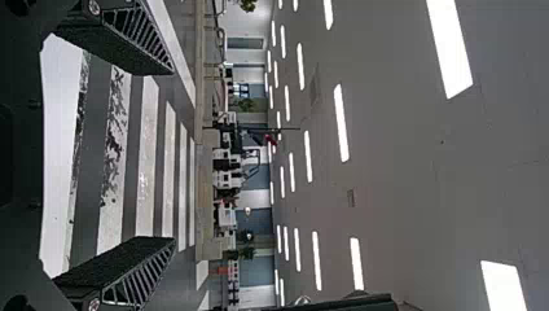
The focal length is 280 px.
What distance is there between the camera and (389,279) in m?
3.19

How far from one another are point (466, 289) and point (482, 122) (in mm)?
1231

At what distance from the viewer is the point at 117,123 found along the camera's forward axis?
2480mm

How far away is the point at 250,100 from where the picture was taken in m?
13.26

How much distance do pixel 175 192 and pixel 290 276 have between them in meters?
6.75

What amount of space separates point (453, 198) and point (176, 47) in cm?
468.7

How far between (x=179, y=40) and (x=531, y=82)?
500.7 cm

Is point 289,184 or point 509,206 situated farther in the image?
point 289,184

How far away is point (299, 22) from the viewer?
298.46 inches

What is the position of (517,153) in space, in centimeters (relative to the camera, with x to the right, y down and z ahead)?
(140.4, -0.4, 164.2)

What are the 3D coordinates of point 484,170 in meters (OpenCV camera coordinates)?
(1.384, 0.108, 1.874)

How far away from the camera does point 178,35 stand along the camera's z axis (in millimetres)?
4967

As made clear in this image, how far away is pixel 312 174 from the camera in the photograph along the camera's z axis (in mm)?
6600

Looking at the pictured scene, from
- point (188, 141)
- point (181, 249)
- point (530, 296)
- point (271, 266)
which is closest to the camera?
point (530, 296)

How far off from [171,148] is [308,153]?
136.60 inches

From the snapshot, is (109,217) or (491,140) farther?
(109,217)

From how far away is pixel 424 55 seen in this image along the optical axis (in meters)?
2.46

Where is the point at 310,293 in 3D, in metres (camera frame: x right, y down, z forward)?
(0.777, 3.470, 6.978)

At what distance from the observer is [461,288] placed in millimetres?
2111

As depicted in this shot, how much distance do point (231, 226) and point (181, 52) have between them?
235.65 inches

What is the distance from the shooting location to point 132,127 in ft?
9.31

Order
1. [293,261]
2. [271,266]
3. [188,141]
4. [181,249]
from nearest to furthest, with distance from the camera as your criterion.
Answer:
[181,249]
[188,141]
[293,261]
[271,266]

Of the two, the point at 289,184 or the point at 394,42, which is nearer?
the point at 394,42
